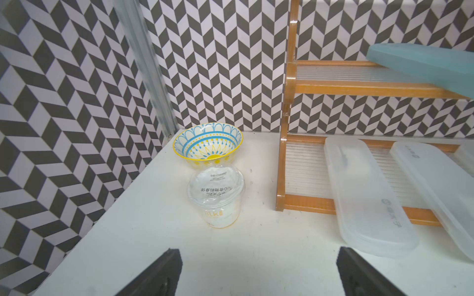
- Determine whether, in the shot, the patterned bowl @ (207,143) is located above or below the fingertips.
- above
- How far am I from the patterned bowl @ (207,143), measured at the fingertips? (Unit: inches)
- 12 in
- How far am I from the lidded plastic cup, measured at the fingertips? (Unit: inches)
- 4 in
